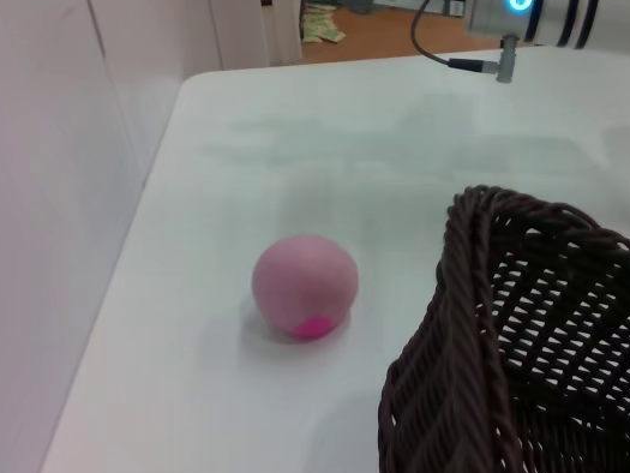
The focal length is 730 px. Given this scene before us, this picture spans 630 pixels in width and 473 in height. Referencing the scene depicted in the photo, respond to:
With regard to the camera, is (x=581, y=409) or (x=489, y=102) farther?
(x=489, y=102)

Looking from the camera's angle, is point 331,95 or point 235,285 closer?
point 235,285

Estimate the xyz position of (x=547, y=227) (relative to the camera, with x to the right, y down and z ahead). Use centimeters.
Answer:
(10.6, -0.4, 33.3)

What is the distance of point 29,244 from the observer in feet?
1.303

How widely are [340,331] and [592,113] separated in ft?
1.084

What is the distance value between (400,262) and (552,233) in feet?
0.580

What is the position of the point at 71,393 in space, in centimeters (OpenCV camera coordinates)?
(-14.2, 9.2, 43.3)

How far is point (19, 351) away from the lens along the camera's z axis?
378mm

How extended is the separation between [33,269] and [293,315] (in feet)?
0.471

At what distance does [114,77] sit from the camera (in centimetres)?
54.2

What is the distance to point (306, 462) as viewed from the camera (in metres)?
0.386

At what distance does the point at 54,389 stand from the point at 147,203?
7.95 inches

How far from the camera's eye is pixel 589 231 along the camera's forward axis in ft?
1.089

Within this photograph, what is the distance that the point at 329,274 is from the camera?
41.2 centimetres

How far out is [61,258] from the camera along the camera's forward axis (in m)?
0.433

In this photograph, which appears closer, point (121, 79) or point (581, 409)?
point (581, 409)

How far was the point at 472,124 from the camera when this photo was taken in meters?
0.639

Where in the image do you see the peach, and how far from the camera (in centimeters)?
[303,285], 41.1 centimeters
